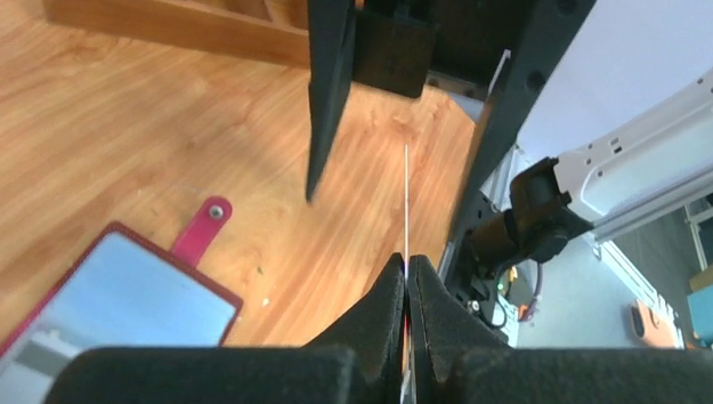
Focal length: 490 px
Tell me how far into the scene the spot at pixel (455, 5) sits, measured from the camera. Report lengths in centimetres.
roughly 21.0 cm
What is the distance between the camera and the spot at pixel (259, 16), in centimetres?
roughly 48.6 cm
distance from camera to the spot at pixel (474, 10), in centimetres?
roughly 21.0 cm
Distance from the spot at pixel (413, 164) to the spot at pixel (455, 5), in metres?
roughly 0.392 m
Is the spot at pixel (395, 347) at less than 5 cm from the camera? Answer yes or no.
no
